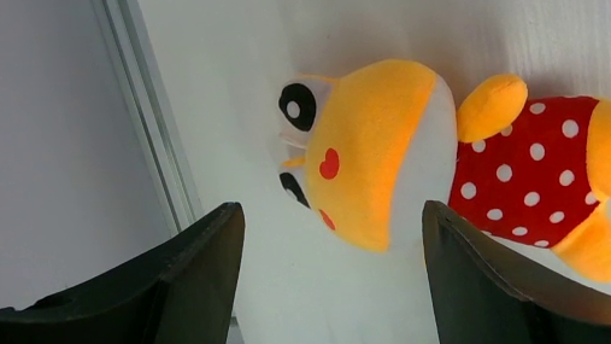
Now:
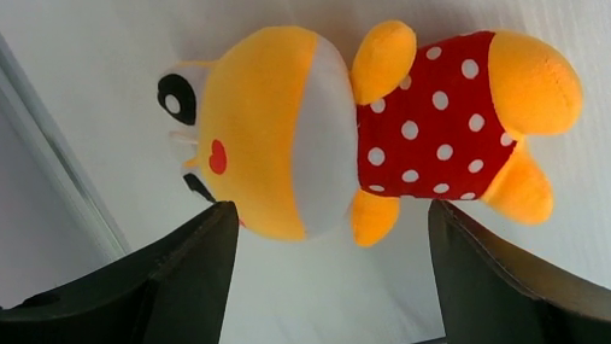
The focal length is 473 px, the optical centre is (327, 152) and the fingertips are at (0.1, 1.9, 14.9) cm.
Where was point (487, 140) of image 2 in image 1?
[573, 196]
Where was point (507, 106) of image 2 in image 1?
[599, 169]
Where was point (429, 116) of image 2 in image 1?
[524, 164]
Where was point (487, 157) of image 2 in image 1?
[569, 211]
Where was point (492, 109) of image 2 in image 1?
[584, 168]
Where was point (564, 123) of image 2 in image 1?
out of view
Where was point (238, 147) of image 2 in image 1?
[349, 159]
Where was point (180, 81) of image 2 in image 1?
[304, 91]
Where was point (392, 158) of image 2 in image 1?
[482, 195]
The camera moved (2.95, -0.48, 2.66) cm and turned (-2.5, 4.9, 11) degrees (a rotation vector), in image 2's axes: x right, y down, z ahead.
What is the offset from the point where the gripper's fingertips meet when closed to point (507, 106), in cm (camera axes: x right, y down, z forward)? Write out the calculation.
In image 1: (599, 169)
Lens distortion: small
Corrected for the turn = (599, 169) rotated by (2.5, -4.9, -11) degrees = (545, 102)
Shift in x = 545 - 507 = 38 px
Pixels from centre = 545 - 327 = 218 px
Depth = (focal length * move right - pixels from centre * move ahead) / shift = (473 * 2.95 - 218 * 2.66) / 38 = (1395.35 - 579.88) / 38 = 815.47 / 38 = 21.5 cm
Right of the camera = (x - centre x) * depth / focal length = (507 - 327) * 21.5 / 473 = 8.2 cm
Down from the camera = (y - centre y) * depth / focal length = (106 - 152) * 21.5 / 473 = -2.1 cm
From the fingertips = (right, down, depth) - fingertips = (8.2, -2.1, 21.5) - (0.1, 1.9, 14.9) = (8.1, -4.0, 6.6) cm
Between the fingers? no
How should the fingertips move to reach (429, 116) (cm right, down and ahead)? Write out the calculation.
In image 1: (524, 164)
Lens distortion: small
Corrected for the turn = (524, 164) rotated by (2.5, -4.9, -11) degrees = (475, 111)
Shift in x = 475 - 429 = 46 px
Pixels from centre = 475 - 327 = 148 px
Depth = (focal length * move right - pixels from centre * move ahead) / shift = (473 * 2.95 - 148 * 2.66) / 46 = (1395.35 - 393.68) / 46 = 1001.67 / 46 = 21.8 cm
Right of the camera = (x - centre x) * depth / focal length = (429 - 327) * 21.8 / 473 = 4.7 cm
Down from the camera = (y - centre y) * depth / focal length = (116 - 152) * 21.8 / 473 = -1.7 cm
From the fingertips = (right, down, depth) - fingertips = (4.7, -1.7, 21.8) - (0.1, 1.9, 14.9) = (4.6, -3.6, 6.9) cm
Between the fingers? no
